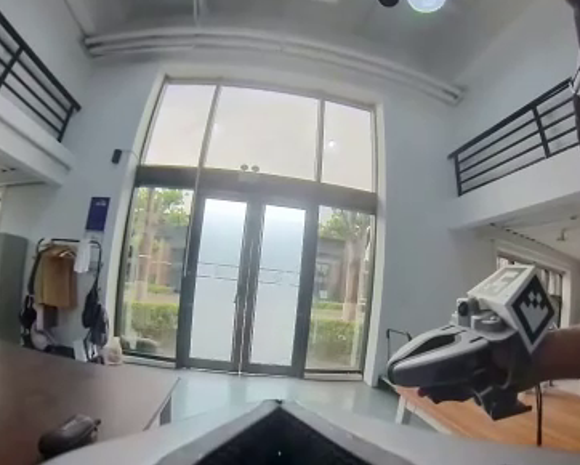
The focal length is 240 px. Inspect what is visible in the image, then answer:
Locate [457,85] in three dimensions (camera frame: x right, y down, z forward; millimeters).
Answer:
(2864, -2638, 3601)

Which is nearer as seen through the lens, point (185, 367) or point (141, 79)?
point (185, 367)

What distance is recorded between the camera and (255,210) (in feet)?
10.822

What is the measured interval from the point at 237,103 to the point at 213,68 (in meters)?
0.697

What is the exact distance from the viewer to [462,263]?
10.807ft

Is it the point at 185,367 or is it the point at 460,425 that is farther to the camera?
the point at 185,367

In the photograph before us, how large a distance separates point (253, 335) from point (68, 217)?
303.6cm

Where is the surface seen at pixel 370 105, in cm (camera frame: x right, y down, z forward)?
(138.1, -221.9, 400.9)

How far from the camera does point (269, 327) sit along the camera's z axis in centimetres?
298.1

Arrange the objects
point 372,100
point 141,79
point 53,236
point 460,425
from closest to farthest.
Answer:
point 460,425 < point 53,236 < point 141,79 < point 372,100

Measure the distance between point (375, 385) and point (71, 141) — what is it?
18.322ft

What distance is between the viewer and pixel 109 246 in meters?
2.614

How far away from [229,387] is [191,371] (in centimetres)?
64.6

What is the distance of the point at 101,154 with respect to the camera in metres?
2.877

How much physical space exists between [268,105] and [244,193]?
1.596m

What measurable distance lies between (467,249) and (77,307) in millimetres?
5582

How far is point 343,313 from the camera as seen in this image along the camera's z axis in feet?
10.414

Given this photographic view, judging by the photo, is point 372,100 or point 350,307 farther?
point 372,100

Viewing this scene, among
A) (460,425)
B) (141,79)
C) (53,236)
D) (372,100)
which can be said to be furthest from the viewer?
(372,100)

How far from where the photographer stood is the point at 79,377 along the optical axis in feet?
2.032

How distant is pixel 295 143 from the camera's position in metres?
3.672

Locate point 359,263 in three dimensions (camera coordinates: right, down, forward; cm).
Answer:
(98.6, 42.4, 335.8)

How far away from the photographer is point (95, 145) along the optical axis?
9.502 feet
